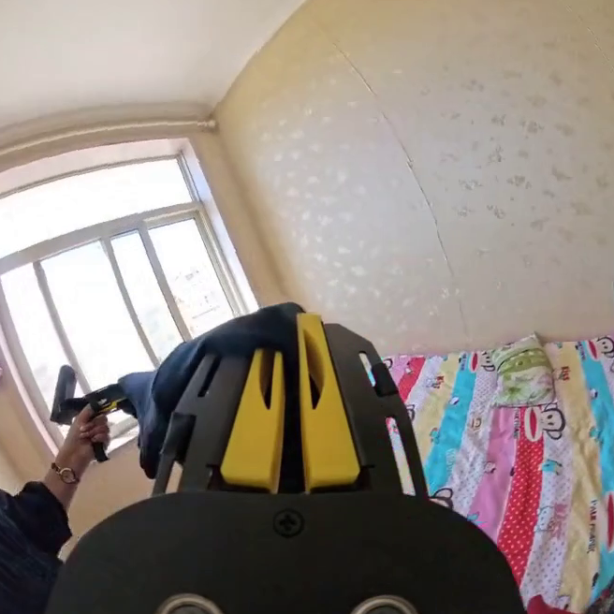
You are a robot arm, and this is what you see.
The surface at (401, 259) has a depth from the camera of 143.4 cm.
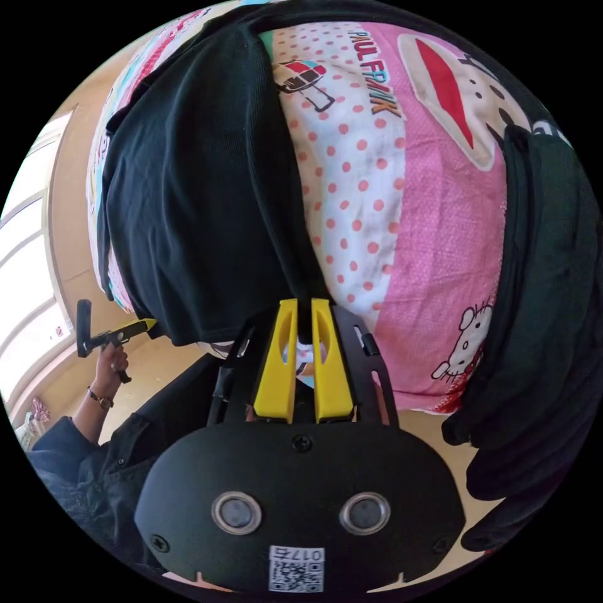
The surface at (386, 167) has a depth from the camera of 8.1 cm.
